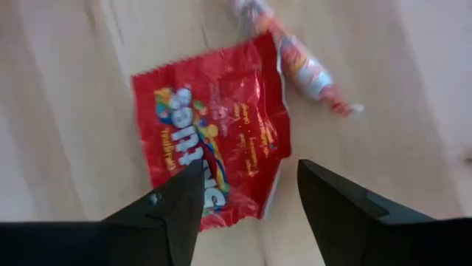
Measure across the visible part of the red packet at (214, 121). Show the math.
Actual size ≈ 7.8 cm
Edges: (201, 55), (234, 223)
Size in pixels = sqrt((234 - 201)^2 + (223 - 55)^2) = 171 px
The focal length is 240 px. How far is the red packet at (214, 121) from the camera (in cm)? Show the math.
Distance = focal length * actual size / size in pixels = 240 * 7.8 / 171 = 10.9 cm
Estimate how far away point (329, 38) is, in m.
0.11
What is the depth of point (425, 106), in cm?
10.9
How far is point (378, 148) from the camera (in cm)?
11.1
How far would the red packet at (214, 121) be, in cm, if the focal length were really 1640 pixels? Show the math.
Distance = focal length * actual size / size in pixels = 1640 * 7.8 / 171 = 74.8 cm
